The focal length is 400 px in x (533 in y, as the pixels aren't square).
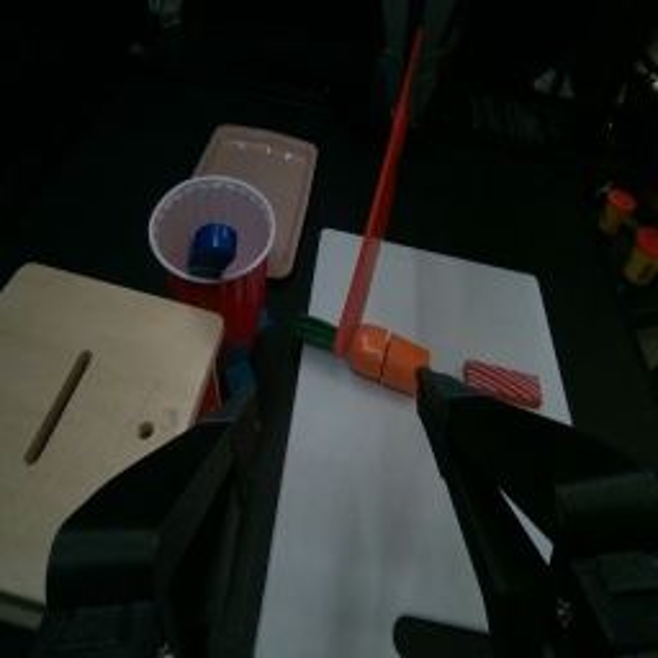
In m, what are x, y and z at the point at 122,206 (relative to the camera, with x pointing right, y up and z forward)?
(-0.268, 0.121, 0.515)

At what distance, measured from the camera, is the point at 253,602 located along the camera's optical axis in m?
0.304

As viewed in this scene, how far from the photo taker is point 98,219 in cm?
49.8

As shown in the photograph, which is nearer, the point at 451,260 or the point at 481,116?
the point at 451,260

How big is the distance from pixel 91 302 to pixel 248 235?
0.475ft

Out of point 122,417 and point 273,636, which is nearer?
point 122,417

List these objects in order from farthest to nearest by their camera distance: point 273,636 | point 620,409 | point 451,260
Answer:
1. point 451,260
2. point 620,409
3. point 273,636

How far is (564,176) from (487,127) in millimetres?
145

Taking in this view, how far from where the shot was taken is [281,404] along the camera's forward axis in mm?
391

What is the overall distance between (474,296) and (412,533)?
0.249 m

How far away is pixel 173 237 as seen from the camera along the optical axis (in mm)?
367

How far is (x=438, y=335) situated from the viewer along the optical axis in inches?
17.99

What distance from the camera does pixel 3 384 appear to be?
0.798 ft

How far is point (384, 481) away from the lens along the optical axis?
0.358 metres

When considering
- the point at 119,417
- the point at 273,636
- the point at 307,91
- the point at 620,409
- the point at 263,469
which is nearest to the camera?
the point at 119,417

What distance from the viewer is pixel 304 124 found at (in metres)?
0.663

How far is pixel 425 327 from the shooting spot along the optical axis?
46.1cm

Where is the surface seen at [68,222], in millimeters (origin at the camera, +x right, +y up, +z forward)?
(-323, 101, 491)

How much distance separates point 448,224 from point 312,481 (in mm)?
353

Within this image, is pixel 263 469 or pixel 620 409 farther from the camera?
pixel 620 409

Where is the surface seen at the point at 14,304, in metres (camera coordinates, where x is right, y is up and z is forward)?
(-0.217, 0.014, 0.274)

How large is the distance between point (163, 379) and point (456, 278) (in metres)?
0.372

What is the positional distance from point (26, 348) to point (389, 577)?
0.286 meters
